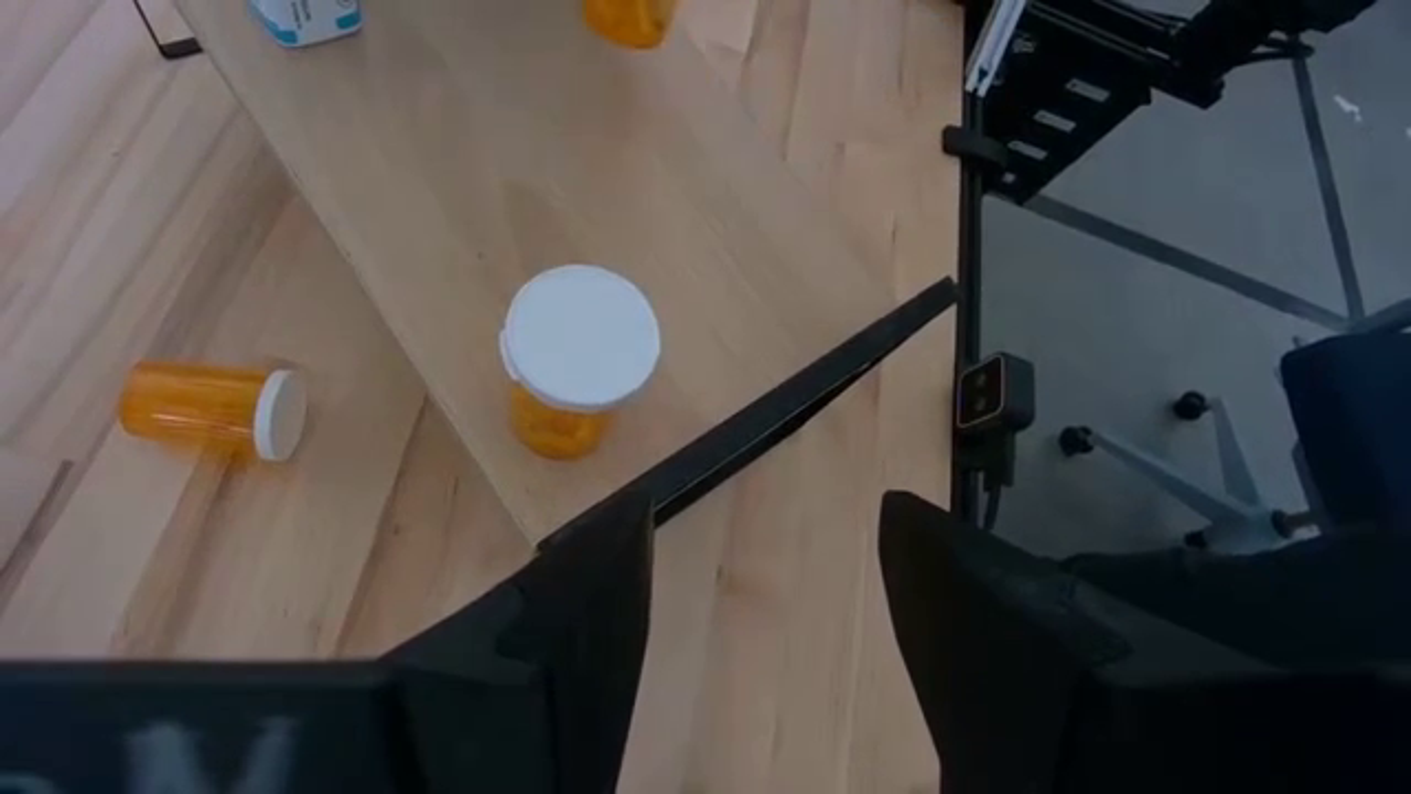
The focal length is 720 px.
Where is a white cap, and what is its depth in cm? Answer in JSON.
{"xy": [580, 338], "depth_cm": 20.7}
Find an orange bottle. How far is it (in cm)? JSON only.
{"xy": [223, 409], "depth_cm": 33.6}
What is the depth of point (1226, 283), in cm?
190.7
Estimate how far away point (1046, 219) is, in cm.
179.1
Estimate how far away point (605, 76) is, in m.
0.331
